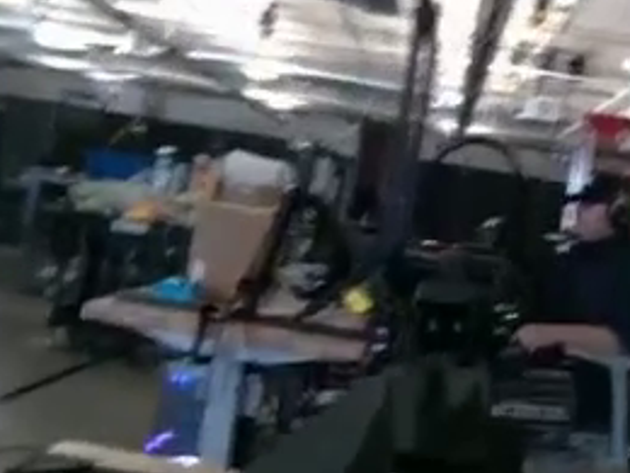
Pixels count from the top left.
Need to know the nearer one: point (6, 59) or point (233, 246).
point (233, 246)
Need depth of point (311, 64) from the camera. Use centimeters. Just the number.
529
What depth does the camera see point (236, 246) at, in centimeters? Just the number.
249
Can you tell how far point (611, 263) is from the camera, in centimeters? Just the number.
233
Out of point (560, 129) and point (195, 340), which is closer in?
point (195, 340)
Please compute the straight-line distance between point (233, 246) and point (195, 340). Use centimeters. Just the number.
39
